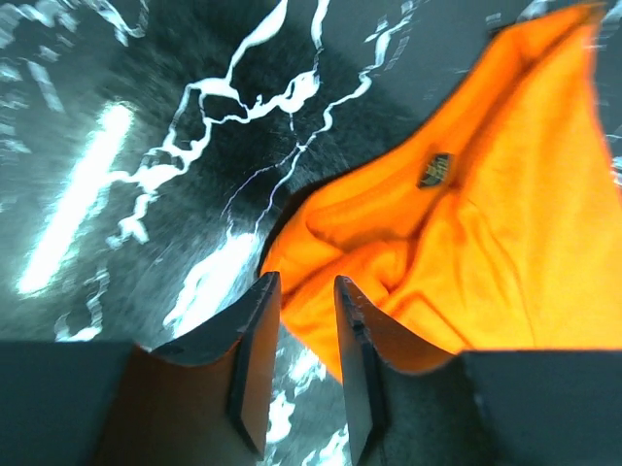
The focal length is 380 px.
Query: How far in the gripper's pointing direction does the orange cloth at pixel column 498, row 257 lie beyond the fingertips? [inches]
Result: 1.7 in along the approach axis.
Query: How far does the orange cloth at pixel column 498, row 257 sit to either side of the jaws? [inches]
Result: Close to 4.1 in to the right.
